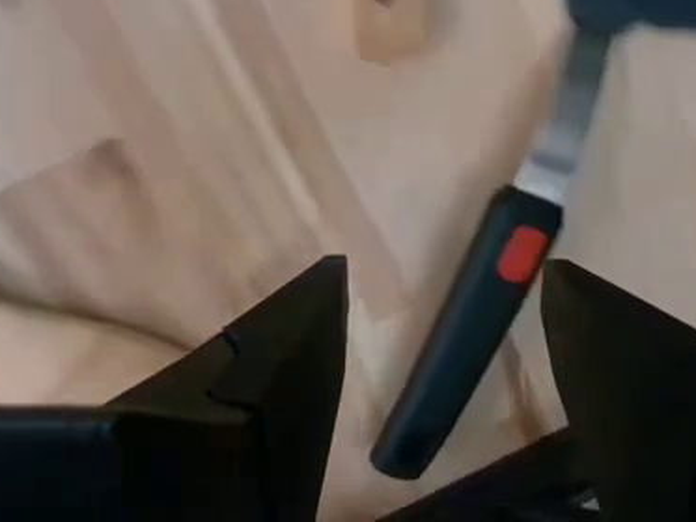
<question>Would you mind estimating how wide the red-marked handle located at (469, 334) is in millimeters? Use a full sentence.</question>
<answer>The width of the red-marked handle located at (469, 334) is 22 millimetres.</answer>
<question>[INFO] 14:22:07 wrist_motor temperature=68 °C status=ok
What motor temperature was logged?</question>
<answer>68 °C</answer>
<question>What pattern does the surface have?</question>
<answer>It has a wood-grain pattern with streaks in lighter and darker tan.</answer>
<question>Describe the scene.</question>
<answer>A utensil with a dark handle and a metallic neck lies on a light wooden surface, with its far end dark blue and cut off by the top of the photo. Two dark gripper fingers reach in from the lower left and right, on either side of the handle. The image is somewhat blurry.</answer>
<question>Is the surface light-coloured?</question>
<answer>Yes, it is.</answer>
